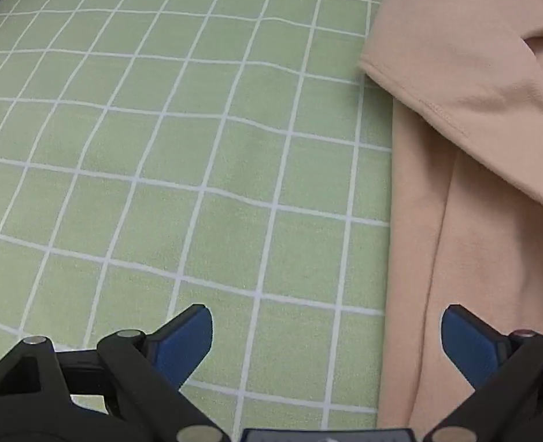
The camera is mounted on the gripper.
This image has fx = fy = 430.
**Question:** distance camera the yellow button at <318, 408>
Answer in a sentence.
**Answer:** I can't answer that: there isn't a yellow button in the photo.

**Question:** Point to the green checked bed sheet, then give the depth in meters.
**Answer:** <125, 107>, 0.245 m

